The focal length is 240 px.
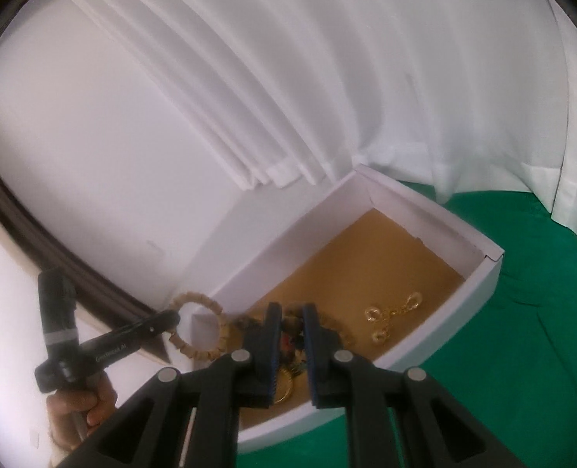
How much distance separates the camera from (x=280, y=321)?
0.101m

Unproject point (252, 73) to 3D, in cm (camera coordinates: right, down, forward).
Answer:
(-7.9, -35.2, 42.9)

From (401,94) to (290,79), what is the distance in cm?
23.7

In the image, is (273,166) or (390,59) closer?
(390,59)

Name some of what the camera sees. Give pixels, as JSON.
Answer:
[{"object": "small-bead wooden bracelet", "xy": [339, 329]}, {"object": "gold hoop", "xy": [283, 389]}]

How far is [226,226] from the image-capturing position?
920mm

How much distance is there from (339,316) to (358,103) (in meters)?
0.381

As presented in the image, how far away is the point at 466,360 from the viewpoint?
0.208m

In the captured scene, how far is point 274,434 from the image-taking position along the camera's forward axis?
0.222 metres

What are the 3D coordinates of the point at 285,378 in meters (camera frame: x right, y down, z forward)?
(-0.005, 0.243, 0.350)

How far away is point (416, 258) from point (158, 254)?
2.899 feet

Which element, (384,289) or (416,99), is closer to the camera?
(416,99)

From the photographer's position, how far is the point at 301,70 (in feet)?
1.363

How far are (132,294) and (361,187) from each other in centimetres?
92.2

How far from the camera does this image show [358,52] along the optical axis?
30.0 centimetres

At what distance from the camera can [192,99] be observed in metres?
0.662

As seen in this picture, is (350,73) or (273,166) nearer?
(350,73)

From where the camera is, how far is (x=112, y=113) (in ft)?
2.052
